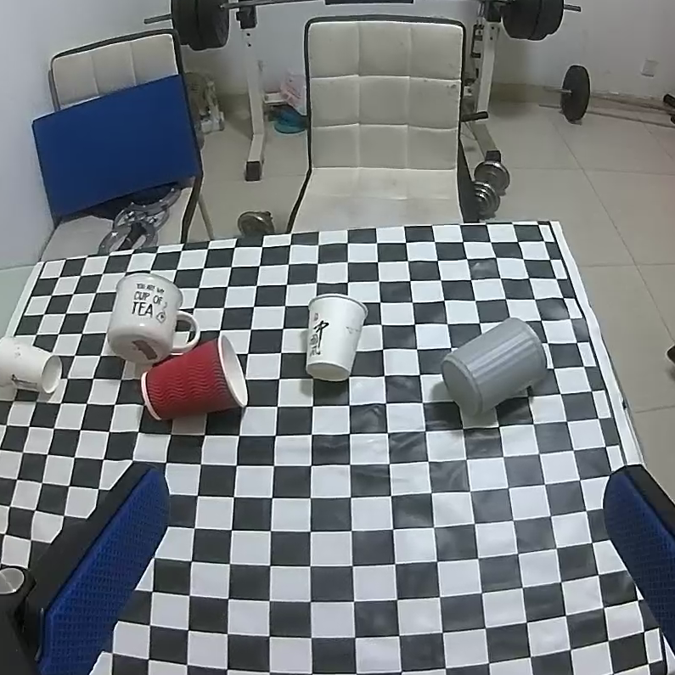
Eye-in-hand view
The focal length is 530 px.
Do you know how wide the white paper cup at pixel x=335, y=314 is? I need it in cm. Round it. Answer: Around 6 centimeters across.
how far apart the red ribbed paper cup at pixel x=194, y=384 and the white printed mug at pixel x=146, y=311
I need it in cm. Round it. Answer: About 13 centimeters apart.
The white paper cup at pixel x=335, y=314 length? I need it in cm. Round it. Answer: 11 centimeters.
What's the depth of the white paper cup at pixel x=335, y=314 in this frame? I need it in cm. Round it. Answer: Roughly 63 centimeters from the viewpoint.
